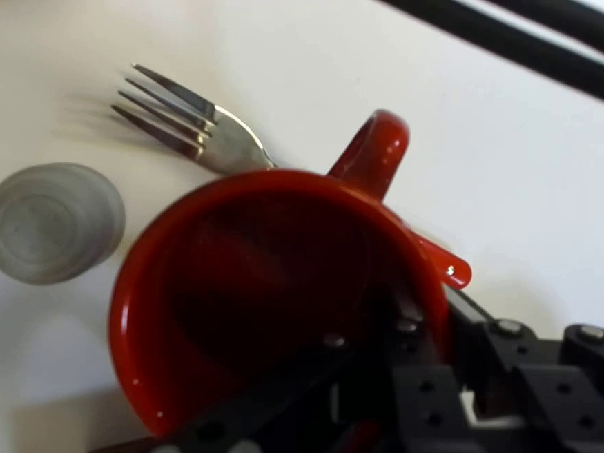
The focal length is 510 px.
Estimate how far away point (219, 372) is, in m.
0.184
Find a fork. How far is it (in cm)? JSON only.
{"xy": [203, 133], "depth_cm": 22.8}
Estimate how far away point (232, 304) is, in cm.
18.8
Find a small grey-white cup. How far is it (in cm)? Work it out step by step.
Location: (52, 213)
Edge pixels: (23, 170), (80, 273)
Size in pixels = √((80 − 23)² + (273 − 170)²) = 118 px
True size ≈ 3.5 cm
Distance from the camera = focal length × true size ÷ size in pixels = 510 × 3.5 ÷ 118 = 15.1 cm
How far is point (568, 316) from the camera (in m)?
0.317
